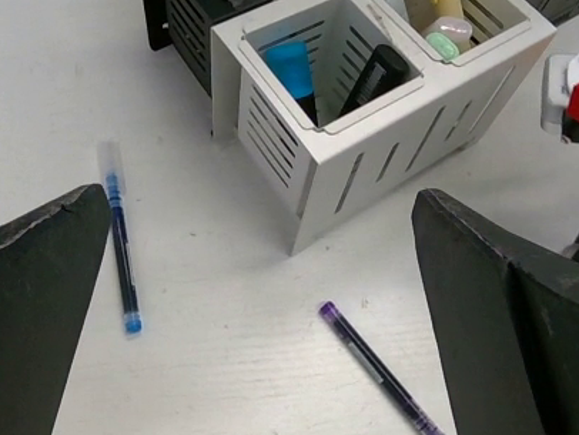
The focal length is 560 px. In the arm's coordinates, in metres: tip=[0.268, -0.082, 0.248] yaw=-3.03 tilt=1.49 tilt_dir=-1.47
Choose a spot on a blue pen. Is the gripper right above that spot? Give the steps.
Blue pen: pixel (110, 156)
Spot straight below the gripper: (226, 382)
Error right in the picture: about -0.095 m
Error up in the picture: about 0.154 m
Picture right, in the arm's axes = (cos(yaw), sin(yaw)) = (cos(-3.03), sin(-3.03)) = (-0.994, -0.111)
Picture up, in the arm's axes = (-sin(yaw), cos(yaw)) = (0.111, -0.994)
Move = error right * picture right + error up * picture up = -0.095 * (-0.994, -0.111) + 0.154 * (0.111, -0.994) = (0.112, -0.143) m
New position = tip + move = (0.268, -0.082) + (0.112, -0.143) = (0.380, -0.225) m
Distance to move = sqrt(0.112^2 + (-0.143)^2) = 0.182 m
Lined up (within 0.02 m)? 0.182 >= 0.02, so no
